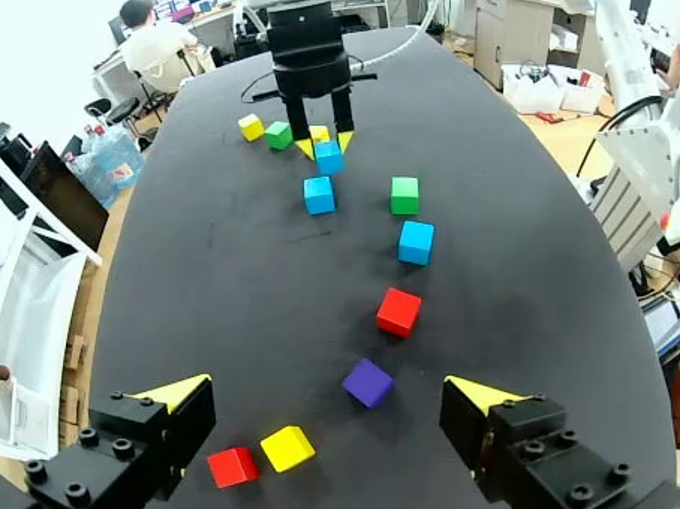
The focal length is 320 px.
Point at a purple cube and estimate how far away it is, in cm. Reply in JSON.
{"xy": [366, 382], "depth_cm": 23.6}
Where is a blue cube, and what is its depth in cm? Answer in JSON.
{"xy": [417, 237], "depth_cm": 29.7}
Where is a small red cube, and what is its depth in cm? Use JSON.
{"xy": [399, 304], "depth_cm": 26.5}
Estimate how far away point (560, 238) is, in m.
0.293
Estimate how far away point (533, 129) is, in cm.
146.5
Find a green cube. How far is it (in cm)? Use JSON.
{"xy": [403, 184], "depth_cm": 33.3}
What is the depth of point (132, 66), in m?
1.503
